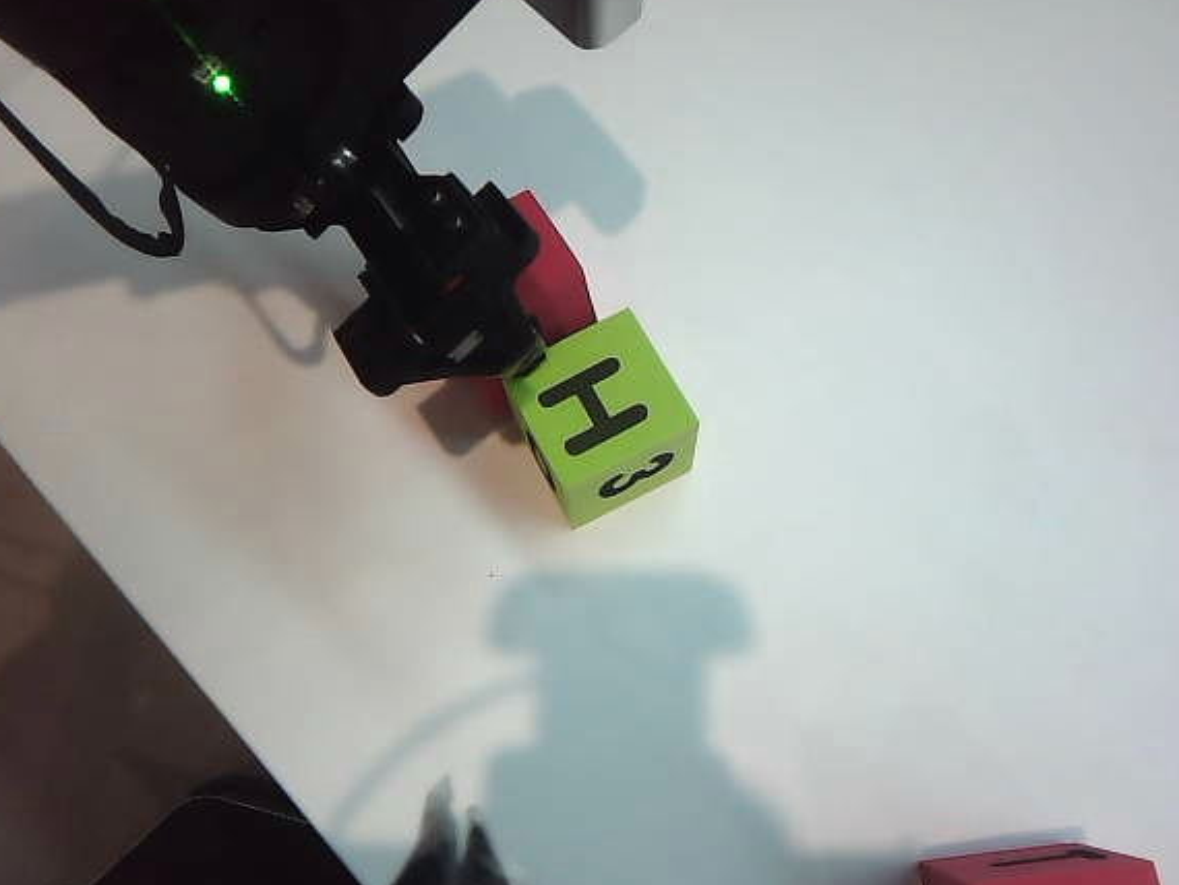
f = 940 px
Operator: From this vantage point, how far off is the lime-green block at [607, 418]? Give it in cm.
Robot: 31.7 centimetres
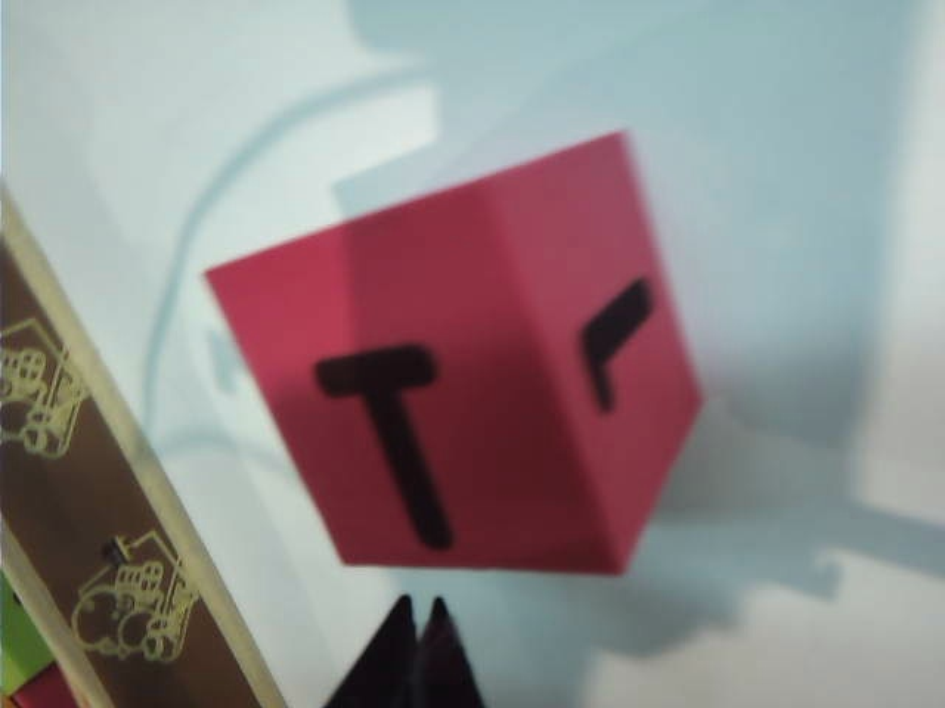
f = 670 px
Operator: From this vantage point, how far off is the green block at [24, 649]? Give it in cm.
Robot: 20.2 centimetres
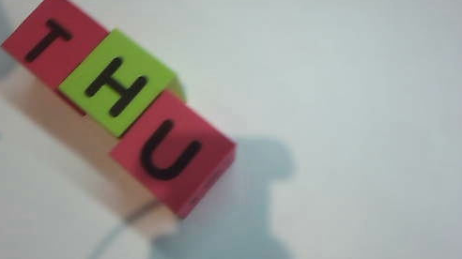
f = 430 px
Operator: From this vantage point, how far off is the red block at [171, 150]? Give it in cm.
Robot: 23.0 centimetres
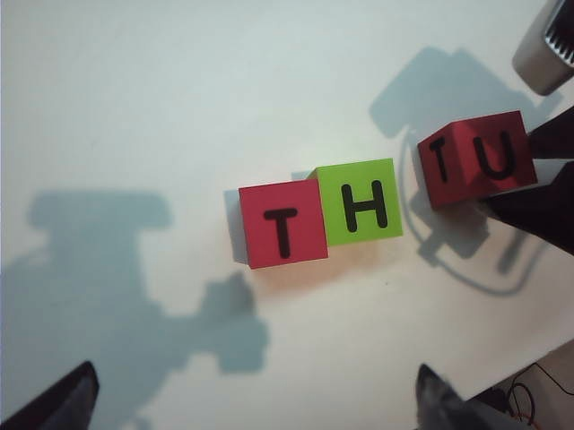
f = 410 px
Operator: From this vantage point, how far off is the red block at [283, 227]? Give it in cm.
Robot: 24.7 centimetres
